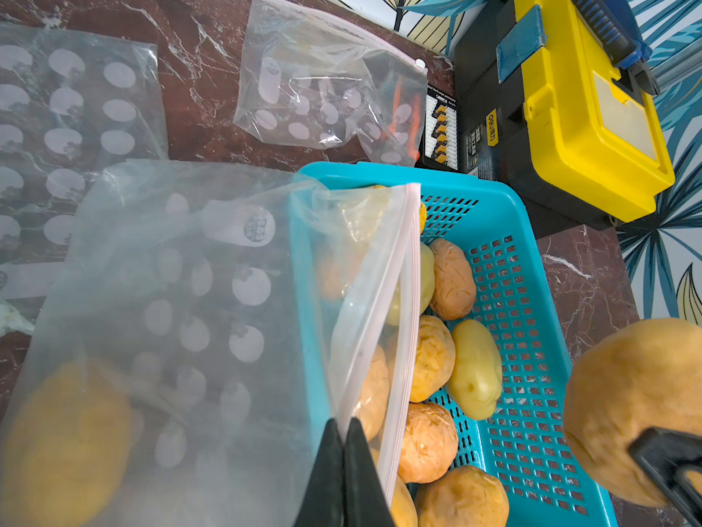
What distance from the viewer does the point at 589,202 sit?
33.3 cm

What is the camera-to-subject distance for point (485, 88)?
417 millimetres

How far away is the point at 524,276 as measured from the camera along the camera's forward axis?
0.32m

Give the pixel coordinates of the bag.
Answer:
(196, 297)

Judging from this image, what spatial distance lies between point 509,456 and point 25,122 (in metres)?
0.55

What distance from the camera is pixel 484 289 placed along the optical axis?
35.7 cm

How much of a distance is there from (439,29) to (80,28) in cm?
51.7

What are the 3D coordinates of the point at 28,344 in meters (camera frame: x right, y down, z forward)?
(-0.237, 0.056, 0.209)

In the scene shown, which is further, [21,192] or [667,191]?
[667,191]

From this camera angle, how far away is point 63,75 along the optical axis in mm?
260

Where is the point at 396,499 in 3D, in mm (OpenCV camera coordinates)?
(34, 164, 221)

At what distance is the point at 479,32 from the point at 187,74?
431mm

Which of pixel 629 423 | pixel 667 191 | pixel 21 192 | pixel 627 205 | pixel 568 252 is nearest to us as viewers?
pixel 629 423

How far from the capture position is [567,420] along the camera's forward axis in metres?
0.17

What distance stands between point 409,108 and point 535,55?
150mm

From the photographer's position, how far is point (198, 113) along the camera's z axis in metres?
0.31

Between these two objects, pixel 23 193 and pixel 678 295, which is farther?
pixel 678 295

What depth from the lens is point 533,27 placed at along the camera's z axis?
0.35 meters
